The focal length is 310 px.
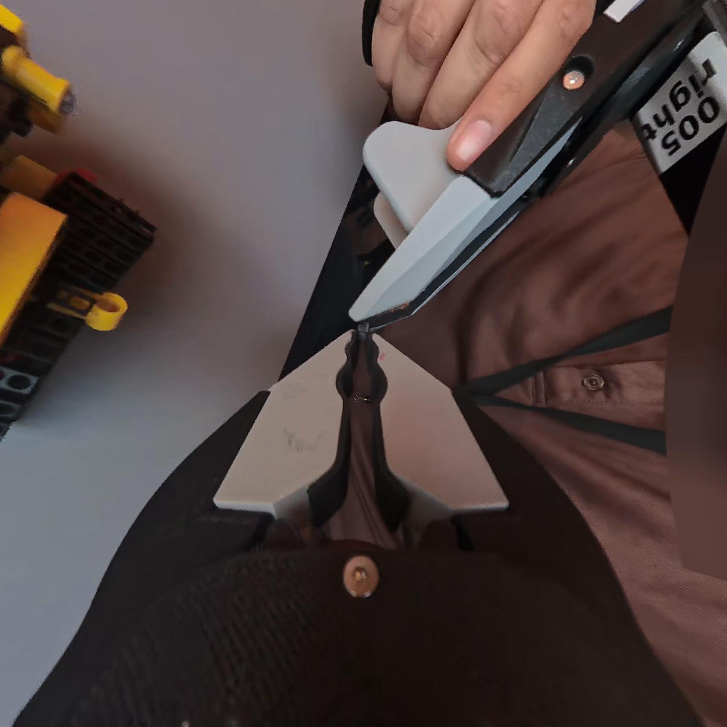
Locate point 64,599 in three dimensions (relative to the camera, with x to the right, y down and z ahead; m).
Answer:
(-0.081, 0.064, 0.082)

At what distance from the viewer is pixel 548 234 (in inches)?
10.21

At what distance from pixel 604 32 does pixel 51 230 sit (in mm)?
152

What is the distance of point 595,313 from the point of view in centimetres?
22.5

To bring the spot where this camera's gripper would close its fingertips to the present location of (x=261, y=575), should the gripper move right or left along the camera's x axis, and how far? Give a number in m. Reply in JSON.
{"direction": "left", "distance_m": 0.016}

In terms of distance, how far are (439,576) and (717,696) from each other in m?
0.227

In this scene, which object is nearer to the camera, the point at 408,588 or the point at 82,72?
the point at 408,588

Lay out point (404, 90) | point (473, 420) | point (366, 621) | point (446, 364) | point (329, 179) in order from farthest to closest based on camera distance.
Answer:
point (446, 364) > point (329, 179) > point (404, 90) > point (473, 420) > point (366, 621)

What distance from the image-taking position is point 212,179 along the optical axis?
0.132 metres

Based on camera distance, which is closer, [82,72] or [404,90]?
[82,72]

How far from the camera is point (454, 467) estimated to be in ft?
0.238

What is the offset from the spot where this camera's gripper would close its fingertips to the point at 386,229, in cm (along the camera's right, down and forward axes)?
(1.2, -5.4, 0.6)

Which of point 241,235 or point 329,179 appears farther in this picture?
point 329,179

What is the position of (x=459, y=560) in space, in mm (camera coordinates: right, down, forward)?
(16, 33, 52)

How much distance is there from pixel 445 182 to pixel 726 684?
269 millimetres

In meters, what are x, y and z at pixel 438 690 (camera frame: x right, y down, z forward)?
(0.010, 0.042, 0.039)

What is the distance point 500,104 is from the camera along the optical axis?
10.3cm

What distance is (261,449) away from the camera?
76mm

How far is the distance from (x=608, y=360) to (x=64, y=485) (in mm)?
288

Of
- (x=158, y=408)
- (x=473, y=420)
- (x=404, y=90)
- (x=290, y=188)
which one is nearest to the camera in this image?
(x=473, y=420)

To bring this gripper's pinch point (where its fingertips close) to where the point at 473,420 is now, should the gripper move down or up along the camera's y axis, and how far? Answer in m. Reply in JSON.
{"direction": "down", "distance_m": 0.031}

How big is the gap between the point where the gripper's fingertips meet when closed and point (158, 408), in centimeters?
9.0

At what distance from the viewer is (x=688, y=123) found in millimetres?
126

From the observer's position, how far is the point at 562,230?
0.254 metres

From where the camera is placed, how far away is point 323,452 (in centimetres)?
7.6

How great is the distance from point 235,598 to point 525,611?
4.4 cm

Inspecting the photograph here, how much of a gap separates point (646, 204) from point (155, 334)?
332mm
